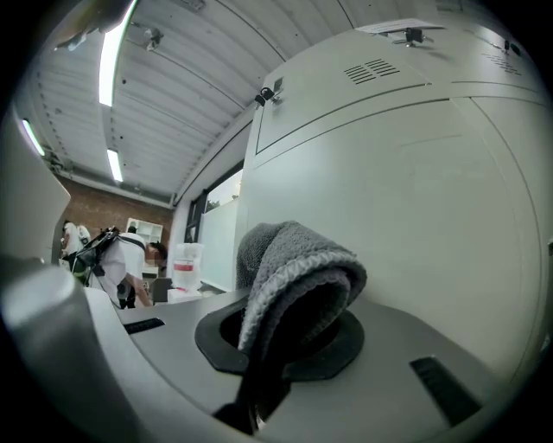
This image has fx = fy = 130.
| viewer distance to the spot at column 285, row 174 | 144 mm |
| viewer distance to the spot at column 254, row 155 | 202 mm |
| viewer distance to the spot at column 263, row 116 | 228 mm |
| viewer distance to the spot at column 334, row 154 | 110 mm |
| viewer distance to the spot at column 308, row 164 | 127 mm |
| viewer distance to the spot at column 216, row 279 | 1651 mm |
